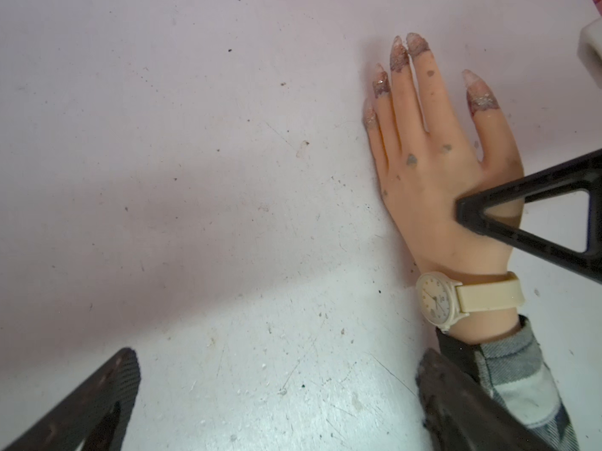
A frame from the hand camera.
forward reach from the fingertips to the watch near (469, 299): 7.0 centimetres.
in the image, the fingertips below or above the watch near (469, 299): Below.
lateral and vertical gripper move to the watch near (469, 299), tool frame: Right: 12.3 centimetres; down: 4.2 centimetres.
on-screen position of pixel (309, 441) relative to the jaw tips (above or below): Below.
